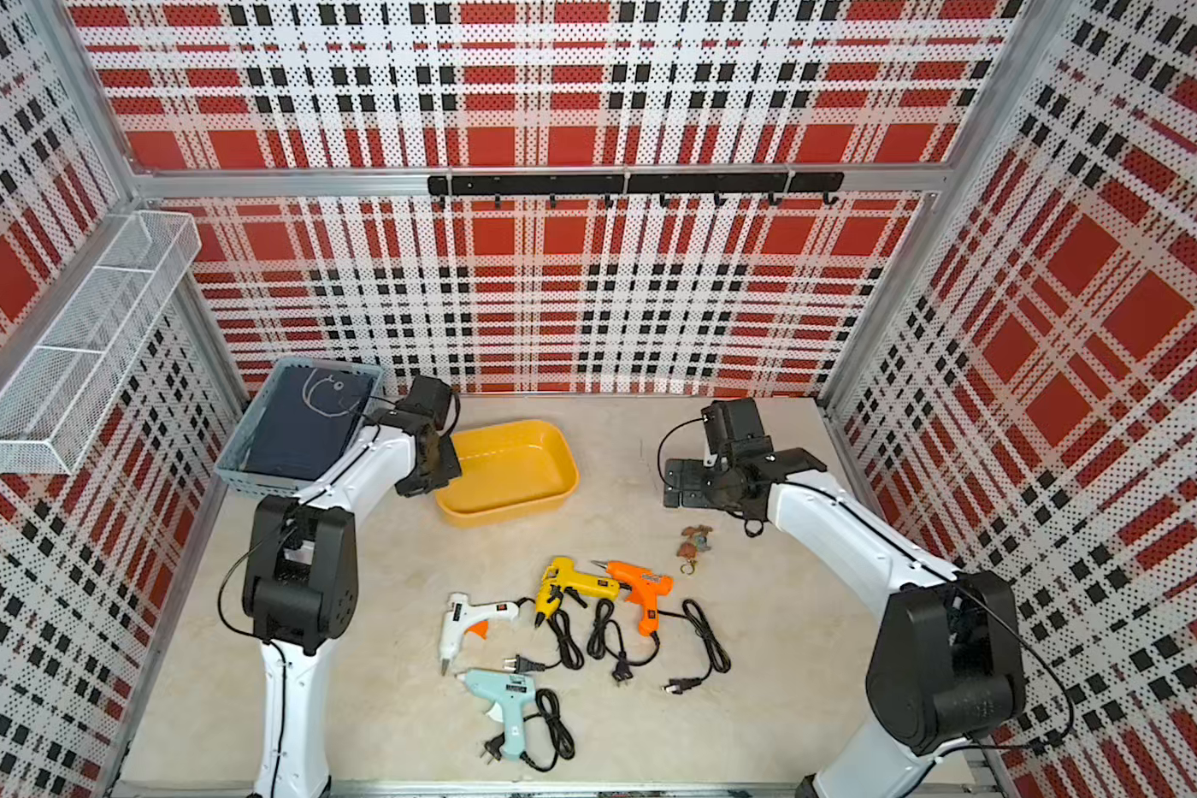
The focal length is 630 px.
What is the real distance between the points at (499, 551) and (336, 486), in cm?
43.7
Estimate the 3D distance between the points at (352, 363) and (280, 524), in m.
0.698
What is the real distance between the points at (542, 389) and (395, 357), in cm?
30.1
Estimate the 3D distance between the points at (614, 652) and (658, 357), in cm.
60.1
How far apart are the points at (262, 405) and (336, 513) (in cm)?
64.2
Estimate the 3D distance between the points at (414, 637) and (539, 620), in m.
0.189
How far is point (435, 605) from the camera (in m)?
0.958
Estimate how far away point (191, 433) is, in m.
1.111
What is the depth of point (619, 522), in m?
1.054
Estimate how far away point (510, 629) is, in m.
0.931
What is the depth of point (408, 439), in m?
0.731
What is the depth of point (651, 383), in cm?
128.3
